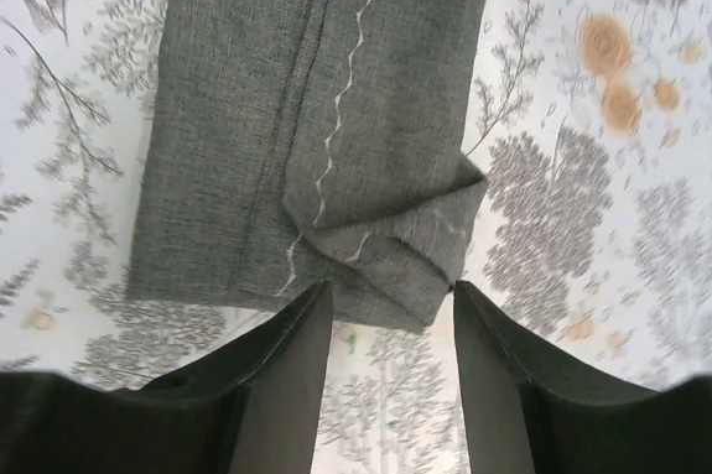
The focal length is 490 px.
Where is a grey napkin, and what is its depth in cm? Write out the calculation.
Pixel: (306, 162)
Opposite edges: (158, 96), (462, 130)
Size in the image = √((462 - 158)² + (130 - 96)²) = 306 px
Actual size ≈ 14.8 cm
Depth = focal length · actual size / size in the image = 490 · 14.8 / 306 = 23.7 cm
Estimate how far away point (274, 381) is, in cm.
8.1
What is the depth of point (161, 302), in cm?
23.2
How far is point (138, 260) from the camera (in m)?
0.214
